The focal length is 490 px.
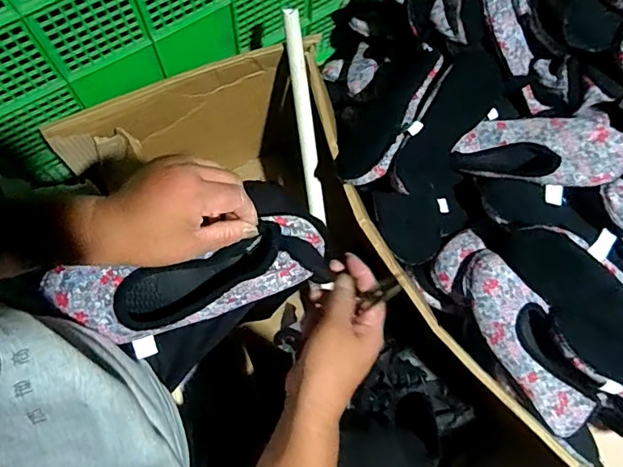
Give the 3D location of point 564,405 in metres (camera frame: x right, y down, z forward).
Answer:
(0.331, 0.226, 0.668)

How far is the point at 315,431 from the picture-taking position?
385mm

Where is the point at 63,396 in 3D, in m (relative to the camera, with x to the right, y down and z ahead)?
(-0.158, 0.104, 0.307)

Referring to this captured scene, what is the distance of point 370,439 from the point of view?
449 mm

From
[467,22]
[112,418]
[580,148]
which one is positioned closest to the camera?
[112,418]

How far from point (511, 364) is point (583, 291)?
0.431 ft

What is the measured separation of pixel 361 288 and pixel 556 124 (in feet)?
1.43

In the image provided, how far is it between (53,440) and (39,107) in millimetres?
604

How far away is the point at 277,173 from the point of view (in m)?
1.04

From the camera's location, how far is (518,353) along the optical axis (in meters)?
0.67

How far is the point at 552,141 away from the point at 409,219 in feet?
0.72

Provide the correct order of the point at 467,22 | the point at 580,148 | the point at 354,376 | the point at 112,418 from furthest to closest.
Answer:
the point at 467,22 → the point at 580,148 → the point at 354,376 → the point at 112,418

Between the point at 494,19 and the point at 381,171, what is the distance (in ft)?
0.97

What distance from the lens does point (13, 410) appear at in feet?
0.88

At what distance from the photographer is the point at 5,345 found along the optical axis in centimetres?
27.5

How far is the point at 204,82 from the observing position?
0.76 m

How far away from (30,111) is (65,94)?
5.8 centimetres

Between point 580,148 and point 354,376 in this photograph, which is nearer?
point 354,376

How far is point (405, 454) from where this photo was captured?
0.44 meters

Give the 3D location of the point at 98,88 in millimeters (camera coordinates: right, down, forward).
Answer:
(-334, -228, 760)

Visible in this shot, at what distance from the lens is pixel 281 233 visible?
0.42m

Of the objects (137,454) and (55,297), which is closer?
(137,454)
